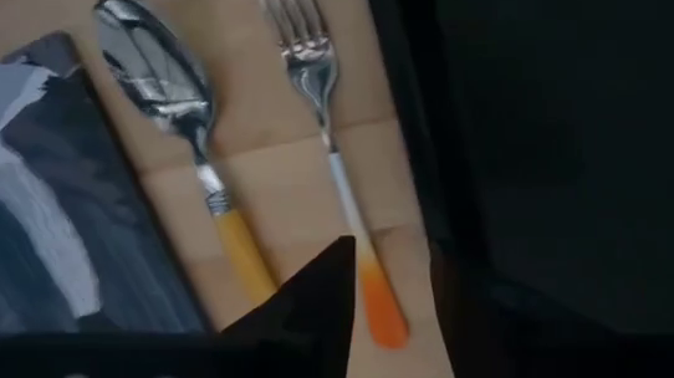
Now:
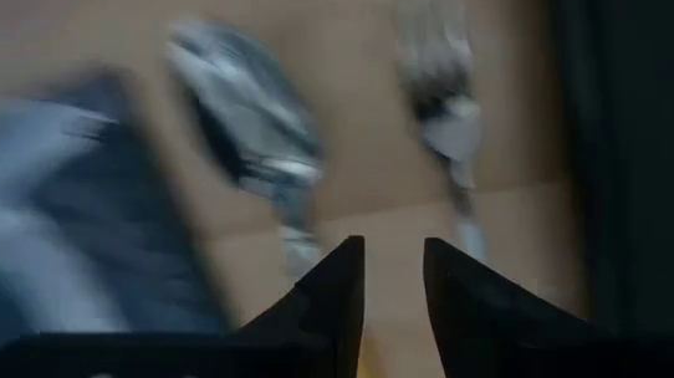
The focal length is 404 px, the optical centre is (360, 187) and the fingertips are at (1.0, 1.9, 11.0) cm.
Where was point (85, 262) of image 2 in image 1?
[51, 193]
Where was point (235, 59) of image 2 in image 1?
[136, 20]
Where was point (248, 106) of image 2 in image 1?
[150, 58]
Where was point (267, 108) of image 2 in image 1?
[166, 60]
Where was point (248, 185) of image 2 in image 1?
[164, 125]
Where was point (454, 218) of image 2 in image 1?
[325, 151]
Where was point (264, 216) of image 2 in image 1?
[184, 153]
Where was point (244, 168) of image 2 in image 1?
[156, 110]
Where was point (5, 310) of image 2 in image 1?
out of view
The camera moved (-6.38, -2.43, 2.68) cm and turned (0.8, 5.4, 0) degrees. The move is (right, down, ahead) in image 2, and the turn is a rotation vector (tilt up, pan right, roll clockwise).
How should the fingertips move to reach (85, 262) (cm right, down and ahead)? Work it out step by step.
Match in image 1: (51, 193)
Lens distortion: small
With the camera's turn undone = (51, 193) rotated by (-0.8, -5.4, 0) degrees = (-14, 199)
Disparity in x = -14 − 85 = -99 px
Pixels from centre = -14 − 360 = -374 px
Depth = (focal length × move right − pixels from centre × move ahead) / disparity = (404 × (-6.38) − (-374) × 2.68) / (-99) = (-2577.52 − (-1002.32)) / (-99) = -1575.2 / (-99) = 15.9 cm
Right of the camera ≈ -11.0 cm
Down from the camera ≈ 3.0 cm
Offset = (right, down, depth) − fingertips = (-11.0, 3.0, 15.9) − (1.0, 1.9, 11.0) = (-12.0, 1.1, 4.9) cm
Between the fingers? no
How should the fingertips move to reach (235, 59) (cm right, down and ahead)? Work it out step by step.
Match in image 1: (136, 20)
Lens distortion: small
With the camera's turn undone = (136, 20) rotated by (-0.8, -5.4, 0) degrees = (85, 17)
Disparity in x = 85 − 235 = -150 px
Pixels from centre = 85 − 360 = -275 px
Depth = (focal length × move right − pixels from centre × move ahead) / disparity = (404 × (-6.38) − (-275) × 2.68) / (-150) = (-2577.52 − (-737)) / (-150) = -1840.52 / (-150) = 12.3 cm
Right of the camera = (x − centre x) × depth / focal length = (235 − 360) × 12.3 / 404 = -3.8 cm
Down from the camera = (y − centre y) × depth / focal length = (59 − 187) × 12.3 / 404 = -3.9 cm
Offset = (right, down, depth) − fingertips = (-3.8, -3.9, 12.3) − (1.0, 1.9, 11.0) = (-4.8, -5.8, 1.3) cm
Between the fingers? no
